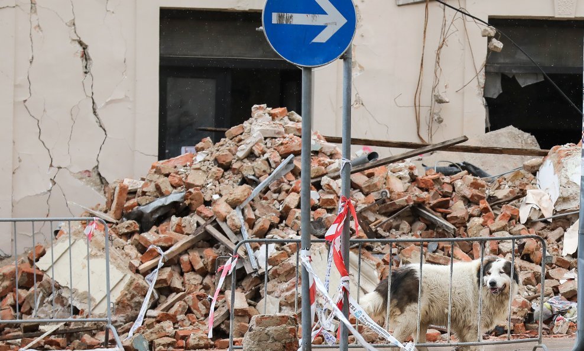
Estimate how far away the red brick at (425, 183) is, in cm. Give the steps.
Opposite edges: (415, 181), (434, 184)
Physical size: about 25.4 cm
Size in pixels = sqrt((434 - 415)^2 + (184 - 181)^2) = 19 px
Focal length: about 1410 px
Depth = focal length * physical size / size in pixels = 1410 * 25.4 / 19 = 1884.9 cm
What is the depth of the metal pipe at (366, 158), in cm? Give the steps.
Opposite edges: (350, 163), (378, 154)
Physical size: about 37.8 cm
Size in pixels = sqrt((378 - 350)^2 + (163 - 154)^2) = 29 px
Depth = focal length * physical size / size in pixels = 1410 * 37.8 / 29 = 1837.9 cm
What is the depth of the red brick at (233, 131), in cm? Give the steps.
Opposite edges: (225, 136), (243, 126)
Physical size: about 28.5 cm
Size in pixels = sqrt((243 - 225)^2 + (136 - 126)^2) = 21 px
Depth = focal length * physical size / size in pixels = 1410 * 28.5 / 21 = 1913.6 cm
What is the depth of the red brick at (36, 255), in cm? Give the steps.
Opposite edges: (28, 260), (44, 246)
Physical size: about 26.2 cm
Size in pixels = sqrt((44 - 28)^2 + (260 - 246)^2) = 21 px
Depth = focal length * physical size / size in pixels = 1410 * 26.2 / 21 = 1759.1 cm
